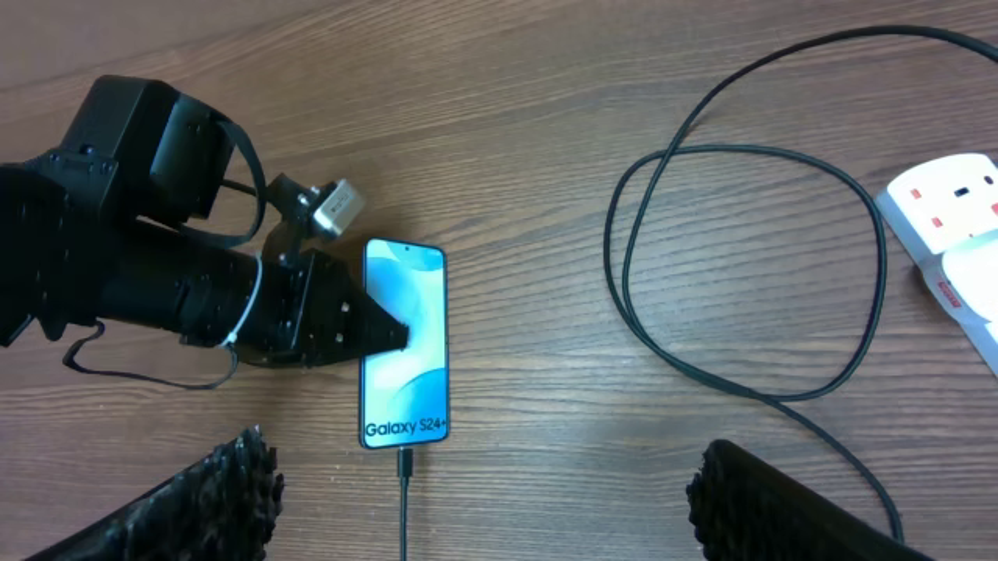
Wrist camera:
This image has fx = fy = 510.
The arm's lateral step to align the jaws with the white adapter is 28.8 centimetres right.
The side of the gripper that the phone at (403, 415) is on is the left.
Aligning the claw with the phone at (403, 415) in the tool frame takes 7.3 centimetres left and 18.9 centimetres down.
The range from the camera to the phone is 39.4 centimetres.
